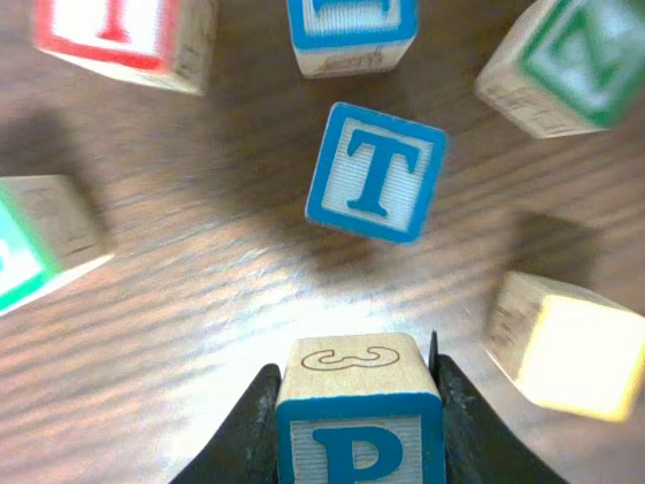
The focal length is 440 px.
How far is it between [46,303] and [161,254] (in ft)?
0.136

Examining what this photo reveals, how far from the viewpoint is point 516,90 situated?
113 millimetres

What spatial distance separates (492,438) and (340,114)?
7.6cm

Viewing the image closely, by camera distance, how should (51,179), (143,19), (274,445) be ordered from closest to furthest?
(274,445), (143,19), (51,179)

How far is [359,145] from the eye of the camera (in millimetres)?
106

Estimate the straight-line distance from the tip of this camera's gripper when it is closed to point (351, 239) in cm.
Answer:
5.8

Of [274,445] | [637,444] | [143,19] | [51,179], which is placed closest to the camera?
[274,445]

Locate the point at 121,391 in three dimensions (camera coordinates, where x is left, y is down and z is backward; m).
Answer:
(0.068, 0.051, -0.151)

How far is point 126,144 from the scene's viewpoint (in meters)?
0.137

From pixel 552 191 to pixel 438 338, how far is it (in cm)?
6.1

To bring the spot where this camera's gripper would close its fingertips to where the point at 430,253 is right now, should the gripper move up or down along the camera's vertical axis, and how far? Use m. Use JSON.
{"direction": "up", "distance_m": 0.031}

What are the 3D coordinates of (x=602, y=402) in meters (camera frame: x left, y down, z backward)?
(-0.079, 0.045, -0.118)

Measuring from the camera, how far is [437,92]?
0.133 meters

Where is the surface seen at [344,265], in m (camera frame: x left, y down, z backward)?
(-0.007, 0.008, -0.143)

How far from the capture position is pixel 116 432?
0.506 ft

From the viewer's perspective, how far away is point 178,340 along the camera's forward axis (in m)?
0.148

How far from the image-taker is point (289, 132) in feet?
0.445

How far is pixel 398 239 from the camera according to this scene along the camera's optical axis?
110mm

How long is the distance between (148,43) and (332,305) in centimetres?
9.1

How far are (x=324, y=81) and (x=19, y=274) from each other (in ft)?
0.321

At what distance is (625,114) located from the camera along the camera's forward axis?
133 mm

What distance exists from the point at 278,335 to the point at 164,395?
45 mm

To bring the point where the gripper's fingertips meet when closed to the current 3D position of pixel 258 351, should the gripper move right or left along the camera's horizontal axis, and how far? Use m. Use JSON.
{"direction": "left", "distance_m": 0.027}

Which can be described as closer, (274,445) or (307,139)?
(274,445)

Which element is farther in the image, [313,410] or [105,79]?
[105,79]

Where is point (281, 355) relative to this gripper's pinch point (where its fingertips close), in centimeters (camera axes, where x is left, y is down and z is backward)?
(1.9, 0.4, -5.4)

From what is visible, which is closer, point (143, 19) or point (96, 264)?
point (143, 19)
